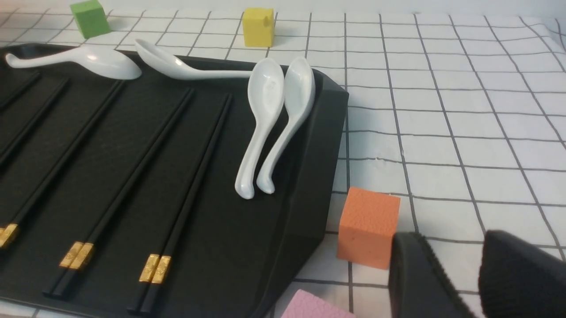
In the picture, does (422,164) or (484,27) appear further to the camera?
(484,27)

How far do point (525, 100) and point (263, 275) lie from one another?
322 millimetres

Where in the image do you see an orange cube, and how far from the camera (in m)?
(367,227), 0.244 m

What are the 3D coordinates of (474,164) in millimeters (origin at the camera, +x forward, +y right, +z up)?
(341, 155, 2)

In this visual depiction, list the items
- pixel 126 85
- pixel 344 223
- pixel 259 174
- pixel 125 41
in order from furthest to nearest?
pixel 125 41 → pixel 126 85 → pixel 259 174 → pixel 344 223

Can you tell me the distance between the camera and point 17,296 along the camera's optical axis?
0.818 ft

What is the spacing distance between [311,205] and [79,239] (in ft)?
0.552

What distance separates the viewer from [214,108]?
40.4cm

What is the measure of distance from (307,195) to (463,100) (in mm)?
231

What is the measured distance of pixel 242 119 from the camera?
0.391m

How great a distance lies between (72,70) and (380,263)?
1.324 ft

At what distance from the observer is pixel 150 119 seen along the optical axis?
1.289ft

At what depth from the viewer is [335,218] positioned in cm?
29.8

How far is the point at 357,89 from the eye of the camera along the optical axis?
0.438m

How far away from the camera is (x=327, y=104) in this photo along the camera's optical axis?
0.355 metres

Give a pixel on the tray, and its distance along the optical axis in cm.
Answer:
(318, 145), 31.4 cm

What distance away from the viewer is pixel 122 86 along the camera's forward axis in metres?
0.436

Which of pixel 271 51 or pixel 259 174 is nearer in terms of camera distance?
pixel 259 174

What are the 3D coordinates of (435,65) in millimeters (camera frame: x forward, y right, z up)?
(467, 167, 117)

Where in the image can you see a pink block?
[313, 308]
